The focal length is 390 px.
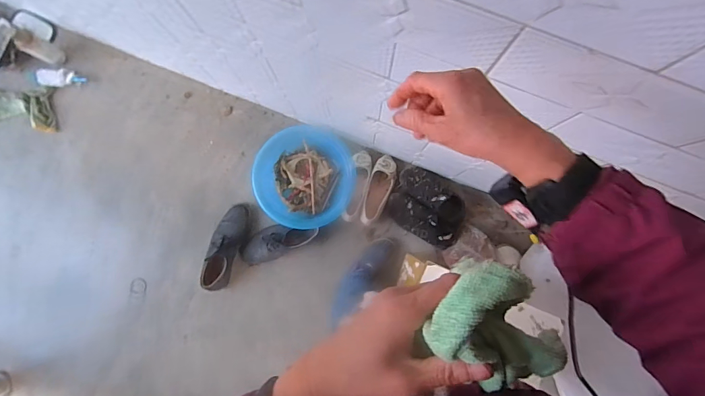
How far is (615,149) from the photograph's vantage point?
23.43 inches

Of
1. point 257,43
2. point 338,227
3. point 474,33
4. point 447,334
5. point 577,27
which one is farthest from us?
point 338,227

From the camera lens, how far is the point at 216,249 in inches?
45.94

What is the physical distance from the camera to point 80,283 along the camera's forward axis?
1.256 meters

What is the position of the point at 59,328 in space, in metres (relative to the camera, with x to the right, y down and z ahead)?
(-0.937, 0.417, 1.255)

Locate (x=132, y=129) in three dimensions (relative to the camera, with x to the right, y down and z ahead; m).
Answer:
(-0.729, -0.227, 1.300)

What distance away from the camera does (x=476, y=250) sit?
1.171 meters

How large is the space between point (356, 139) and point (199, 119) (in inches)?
20.93

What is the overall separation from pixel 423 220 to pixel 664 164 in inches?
26.48

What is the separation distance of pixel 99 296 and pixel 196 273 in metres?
0.309

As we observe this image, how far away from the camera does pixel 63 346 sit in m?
1.258

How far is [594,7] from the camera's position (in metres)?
0.331

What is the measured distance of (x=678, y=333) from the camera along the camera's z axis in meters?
0.249

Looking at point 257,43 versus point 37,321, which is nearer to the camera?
point 257,43

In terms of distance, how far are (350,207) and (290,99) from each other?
1.151ft

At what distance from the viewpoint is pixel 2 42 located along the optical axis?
1272 millimetres

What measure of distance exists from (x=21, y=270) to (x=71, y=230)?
0.663ft

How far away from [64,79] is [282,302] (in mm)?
998

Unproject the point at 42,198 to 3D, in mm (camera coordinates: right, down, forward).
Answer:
(-1013, 1, 1281)

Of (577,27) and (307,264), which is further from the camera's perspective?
(307,264)

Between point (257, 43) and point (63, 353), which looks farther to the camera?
point (63, 353)

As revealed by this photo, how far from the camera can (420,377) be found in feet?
0.803

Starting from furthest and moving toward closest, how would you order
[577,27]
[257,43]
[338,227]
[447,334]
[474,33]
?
[338,227], [257,43], [474,33], [577,27], [447,334]
